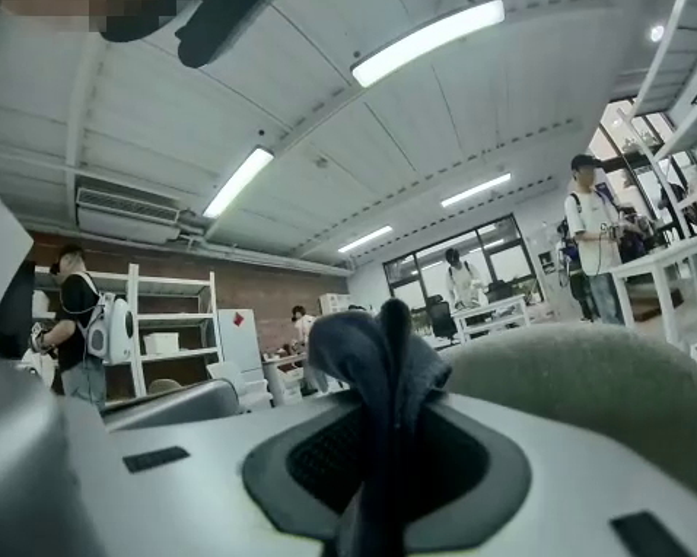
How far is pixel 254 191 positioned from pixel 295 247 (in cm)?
201.0

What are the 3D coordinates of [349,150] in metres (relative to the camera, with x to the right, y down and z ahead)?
(-0.033, -1.560, 2.514)

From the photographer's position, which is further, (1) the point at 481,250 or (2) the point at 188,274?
(1) the point at 481,250

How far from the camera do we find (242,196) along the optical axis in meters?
2.843

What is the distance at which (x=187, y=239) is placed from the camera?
119.60 inches

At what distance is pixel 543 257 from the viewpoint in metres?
3.341

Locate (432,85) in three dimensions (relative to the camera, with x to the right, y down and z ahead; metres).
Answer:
(0.748, -1.960, 1.692)

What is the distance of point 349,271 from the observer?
579.9 centimetres

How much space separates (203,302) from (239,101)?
2.643m

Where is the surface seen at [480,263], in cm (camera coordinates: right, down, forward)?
(290.5, -35.8, 432.5)

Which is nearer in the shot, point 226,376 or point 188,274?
point 226,376

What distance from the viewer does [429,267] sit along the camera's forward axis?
490.6cm

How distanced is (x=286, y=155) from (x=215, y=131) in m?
0.773

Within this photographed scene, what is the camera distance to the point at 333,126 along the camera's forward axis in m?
2.132

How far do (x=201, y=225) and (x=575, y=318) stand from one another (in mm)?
6691

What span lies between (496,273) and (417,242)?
1.966m

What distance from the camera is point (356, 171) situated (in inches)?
113.90

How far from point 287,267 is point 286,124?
3062 millimetres

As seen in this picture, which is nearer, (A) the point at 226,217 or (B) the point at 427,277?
(A) the point at 226,217

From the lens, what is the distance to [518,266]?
3860mm

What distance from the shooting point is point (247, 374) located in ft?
9.261
